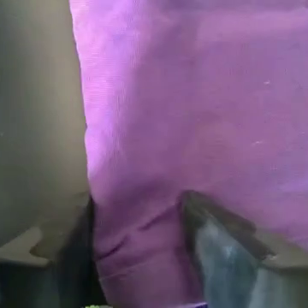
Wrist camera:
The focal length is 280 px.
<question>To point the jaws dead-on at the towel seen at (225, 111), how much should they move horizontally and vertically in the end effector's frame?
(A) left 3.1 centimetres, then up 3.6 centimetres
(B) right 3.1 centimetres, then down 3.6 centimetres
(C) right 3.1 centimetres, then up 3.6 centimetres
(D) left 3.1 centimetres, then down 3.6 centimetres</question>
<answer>C</answer>
